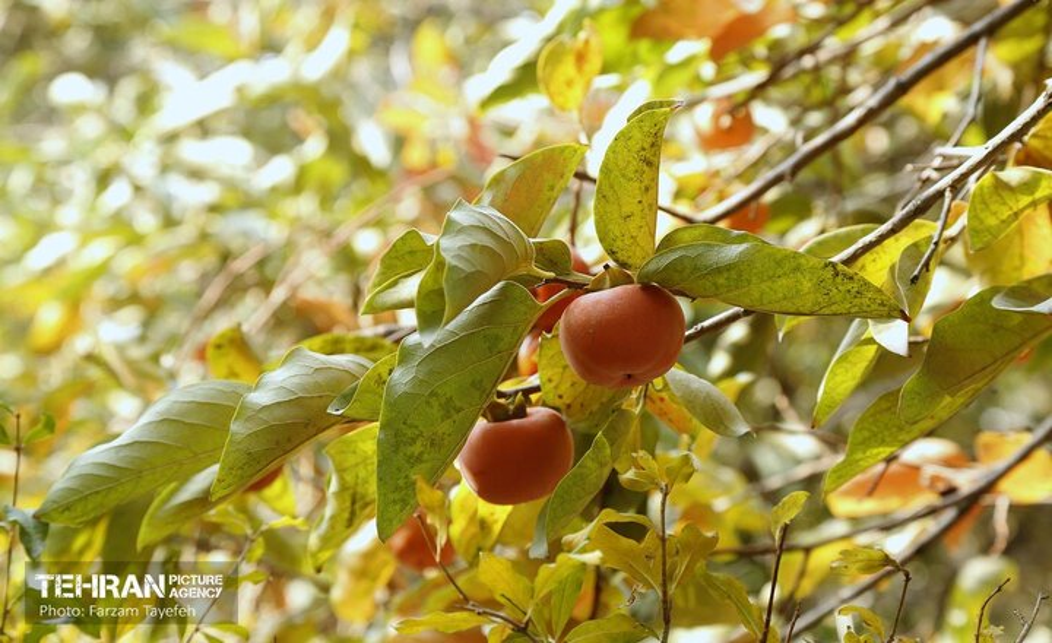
Need depth of the green leaf at (x=767, y=279) from the camera. Answer in a sentence.
=> It's 0.758 metres away.
What is the maximum extent of the green leaf at (x=767, y=279)? Tell me briefly.
=> Around 0.115 metres, longest side.
how long is the yellow leaf at (x=570, y=67)
Tell me briefly.
=> Around 0.058 metres, longest side.
Please tell me the depth of the yellow leaf at (x=570, y=67) as seen from the camera. Answer in a sentence.
=> That's 1.086 metres.
Is the width of the yellow leaf at (x=570, y=67) above 0.02 metres?
=> yes
i need the depth for the ripe persimmon at (x=623, y=335)
Answer in a sentence.
=> It's about 0.764 metres away.
